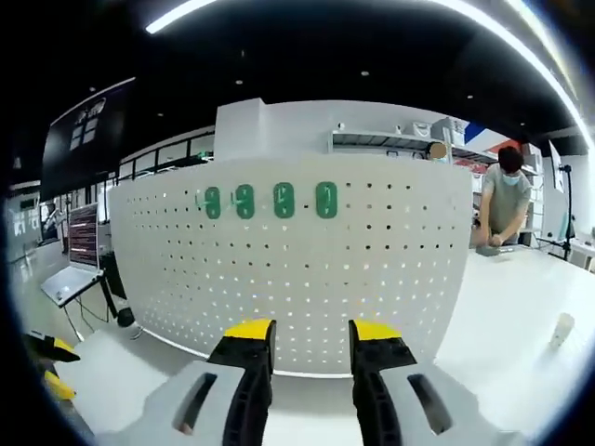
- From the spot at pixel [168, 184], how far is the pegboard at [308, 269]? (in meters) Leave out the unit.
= 0.25
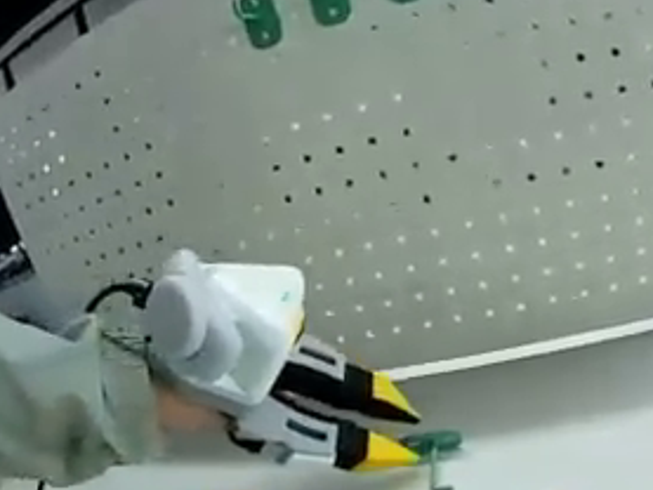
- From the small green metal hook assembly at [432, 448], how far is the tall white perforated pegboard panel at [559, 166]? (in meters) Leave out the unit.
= 0.22
